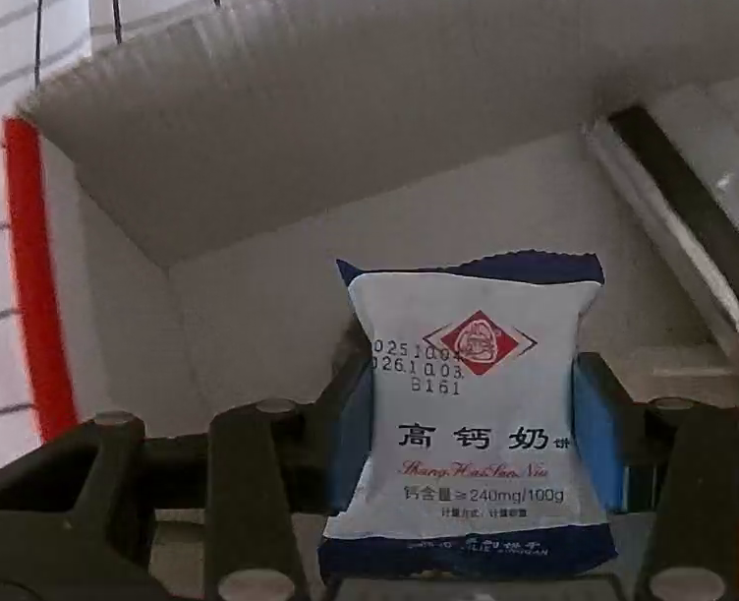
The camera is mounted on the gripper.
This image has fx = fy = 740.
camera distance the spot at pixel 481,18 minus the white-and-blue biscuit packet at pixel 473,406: 4.7 centimetres.
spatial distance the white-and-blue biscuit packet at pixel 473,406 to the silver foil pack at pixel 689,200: 11.9 centimetres.
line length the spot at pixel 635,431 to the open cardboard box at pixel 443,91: 14.0 centimetres.
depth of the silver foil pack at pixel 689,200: 21.3 centimetres.
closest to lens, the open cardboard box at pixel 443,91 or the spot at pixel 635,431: The spot at pixel 635,431.
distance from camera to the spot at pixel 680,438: 8.9 centimetres.
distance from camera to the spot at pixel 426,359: 14.7 centimetres.
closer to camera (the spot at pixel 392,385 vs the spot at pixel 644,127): The spot at pixel 392,385.
